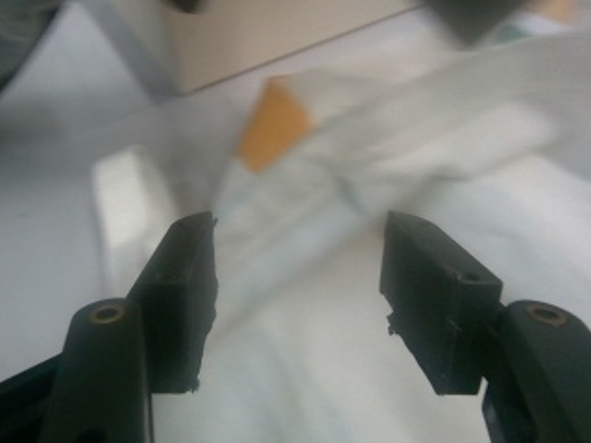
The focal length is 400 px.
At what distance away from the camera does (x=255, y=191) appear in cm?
16.5

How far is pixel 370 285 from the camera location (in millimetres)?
203

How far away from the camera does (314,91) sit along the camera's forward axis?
9.02 inches

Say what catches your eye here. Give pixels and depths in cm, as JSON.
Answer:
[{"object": "bag", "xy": [444, 157], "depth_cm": 19.5}]

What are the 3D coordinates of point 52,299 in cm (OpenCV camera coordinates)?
(-13.4, 4.3, 21.0)

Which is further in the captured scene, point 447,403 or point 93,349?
point 447,403

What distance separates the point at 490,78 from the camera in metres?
0.194

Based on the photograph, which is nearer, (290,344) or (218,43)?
(290,344)

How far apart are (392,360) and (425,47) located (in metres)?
0.285

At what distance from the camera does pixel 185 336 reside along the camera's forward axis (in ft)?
0.239

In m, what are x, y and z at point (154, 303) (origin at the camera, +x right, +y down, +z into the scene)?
(-0.026, 0.015, 0.071)

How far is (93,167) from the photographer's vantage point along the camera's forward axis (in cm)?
26.9

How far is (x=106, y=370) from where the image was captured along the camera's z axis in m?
0.054

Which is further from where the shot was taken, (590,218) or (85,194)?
(85,194)

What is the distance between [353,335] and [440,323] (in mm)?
112

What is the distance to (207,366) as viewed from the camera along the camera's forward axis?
176 millimetres

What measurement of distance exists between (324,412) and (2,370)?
15.8 centimetres

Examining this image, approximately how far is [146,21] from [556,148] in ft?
0.958
